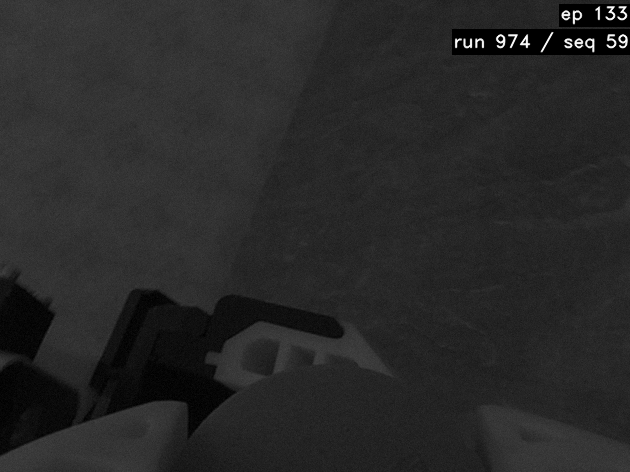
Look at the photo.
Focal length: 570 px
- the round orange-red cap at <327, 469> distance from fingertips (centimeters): 1.9
